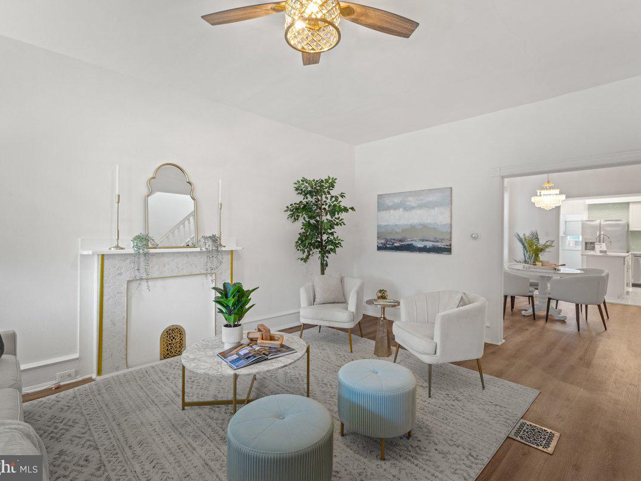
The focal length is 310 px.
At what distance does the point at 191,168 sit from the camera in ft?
11.8

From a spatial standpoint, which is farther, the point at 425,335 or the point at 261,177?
the point at 261,177

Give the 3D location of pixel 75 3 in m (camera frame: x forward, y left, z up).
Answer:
(2.14, 1.68, 1.63)

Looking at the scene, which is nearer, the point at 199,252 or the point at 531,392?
the point at 531,392

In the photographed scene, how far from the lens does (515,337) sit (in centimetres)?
412

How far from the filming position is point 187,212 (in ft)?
11.6

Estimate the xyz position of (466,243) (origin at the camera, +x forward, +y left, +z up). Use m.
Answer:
(4.11, -1.97, -0.04)

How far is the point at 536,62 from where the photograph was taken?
2716 mm

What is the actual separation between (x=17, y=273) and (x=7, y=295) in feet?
0.60

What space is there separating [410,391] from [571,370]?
2340mm

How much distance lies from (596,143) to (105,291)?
200 inches

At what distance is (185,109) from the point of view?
139 inches

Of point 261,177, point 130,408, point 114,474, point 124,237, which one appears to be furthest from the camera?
point 261,177

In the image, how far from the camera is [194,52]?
2705 mm

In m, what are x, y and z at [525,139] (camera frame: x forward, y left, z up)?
(3.59, -2.43, 1.20)

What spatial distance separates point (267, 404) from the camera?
177 centimetres

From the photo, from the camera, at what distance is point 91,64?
2.92 meters

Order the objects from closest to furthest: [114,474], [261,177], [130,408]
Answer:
[114,474] < [130,408] < [261,177]

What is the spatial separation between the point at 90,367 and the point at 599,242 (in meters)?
10.2

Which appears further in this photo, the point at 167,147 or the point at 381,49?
the point at 167,147

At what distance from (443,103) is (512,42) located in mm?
1163

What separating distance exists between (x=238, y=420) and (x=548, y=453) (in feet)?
6.43

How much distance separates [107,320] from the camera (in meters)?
2.93
